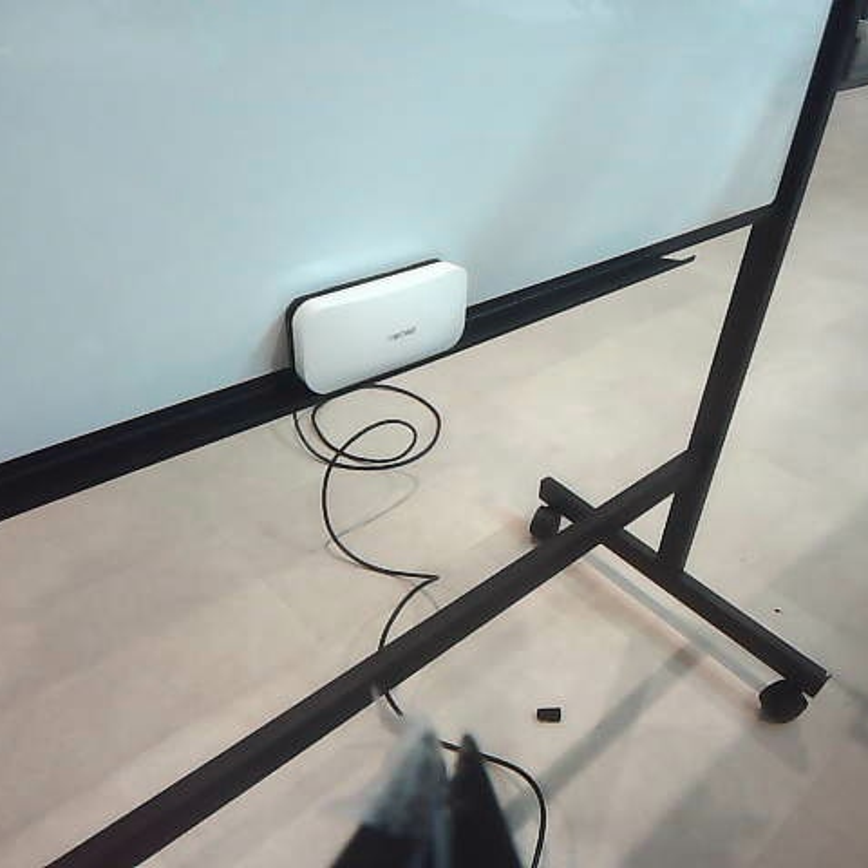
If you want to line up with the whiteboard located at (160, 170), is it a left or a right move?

left

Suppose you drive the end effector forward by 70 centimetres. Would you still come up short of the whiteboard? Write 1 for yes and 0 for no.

0

